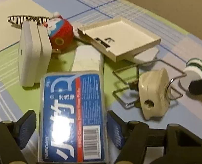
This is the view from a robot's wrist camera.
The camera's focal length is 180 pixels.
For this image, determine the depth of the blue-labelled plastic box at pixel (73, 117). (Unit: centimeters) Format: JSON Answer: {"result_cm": 13.4}
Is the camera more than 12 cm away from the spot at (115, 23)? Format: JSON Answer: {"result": true}
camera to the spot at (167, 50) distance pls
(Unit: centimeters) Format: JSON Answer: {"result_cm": 27.6}
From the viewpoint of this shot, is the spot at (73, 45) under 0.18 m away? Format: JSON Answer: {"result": false}
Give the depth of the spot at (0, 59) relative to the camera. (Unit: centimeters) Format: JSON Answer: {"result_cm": 23.4}
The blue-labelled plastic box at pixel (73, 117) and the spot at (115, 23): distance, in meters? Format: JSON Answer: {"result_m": 0.202}
